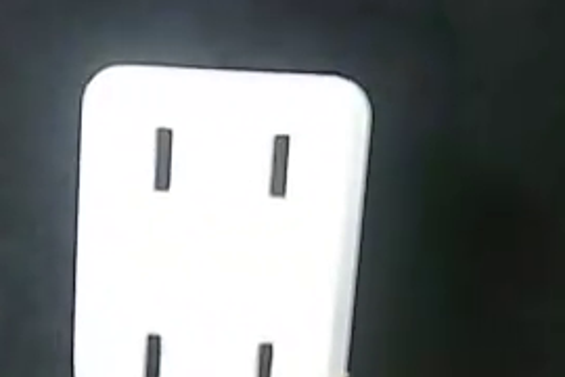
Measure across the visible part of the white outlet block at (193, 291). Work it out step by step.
Actual size ~ 3.0 cm
Edge pixels: (77, 284), (352, 301)
Size in the image = sqrt((352 - 77)**2 + (301 - 284)**2) = 276 px
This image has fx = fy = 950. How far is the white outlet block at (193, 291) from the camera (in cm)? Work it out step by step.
Depth = focal length * actual size / size in the image = 950 * 3.0 / 276 = 10.3 cm
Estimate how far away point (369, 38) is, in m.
0.13
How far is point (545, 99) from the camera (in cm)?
12.6
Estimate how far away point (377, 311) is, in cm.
13.2
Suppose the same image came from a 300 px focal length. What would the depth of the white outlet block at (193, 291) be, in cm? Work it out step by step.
Depth = focal length * actual size / size in the image = 300 * 3.0 / 276 = 3.3 cm
